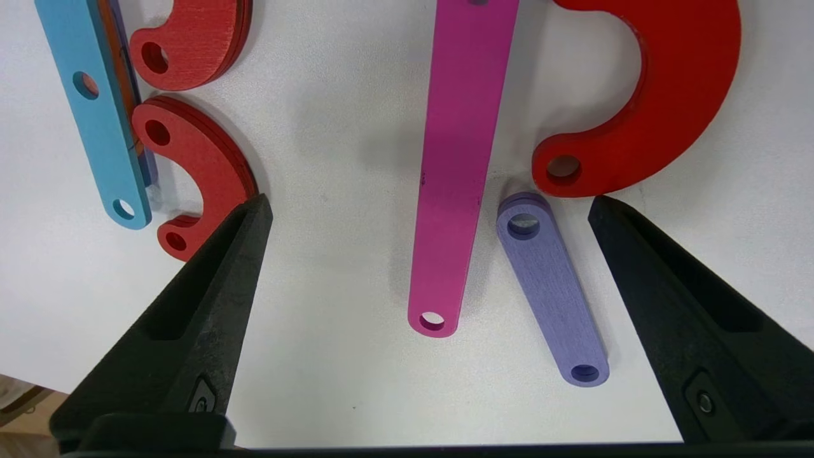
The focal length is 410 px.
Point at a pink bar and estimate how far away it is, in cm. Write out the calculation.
Pixel: (458, 165)
Opposite edges: (421, 163), (487, 169)
Span in the image = √((487 - 421)² + (169 - 163)²) = 66 px
Physical span ≈ 2.0 cm
Distance from the camera = focal length · physical span / span in the image = 410 · 2.0 / 66 = 12.4 cm
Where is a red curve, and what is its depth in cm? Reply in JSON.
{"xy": [668, 108], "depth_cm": 10.4}
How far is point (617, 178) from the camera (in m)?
0.12
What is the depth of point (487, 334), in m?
0.17
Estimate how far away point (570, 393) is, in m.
0.18
